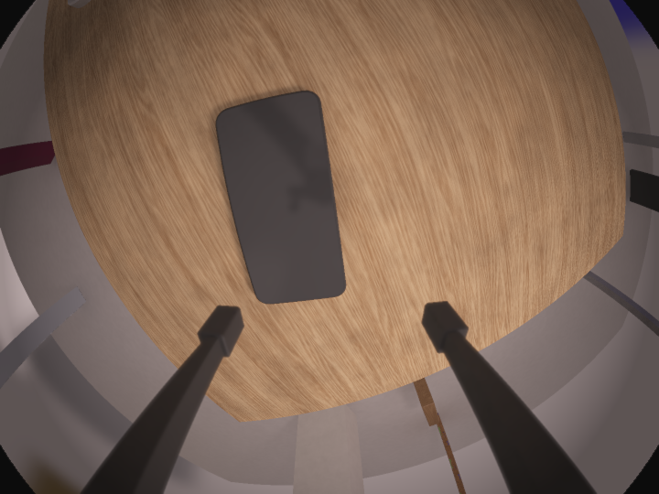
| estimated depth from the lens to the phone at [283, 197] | 6.3 inches |
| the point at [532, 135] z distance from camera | 5.7 inches |
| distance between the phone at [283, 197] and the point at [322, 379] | 7.8 inches |
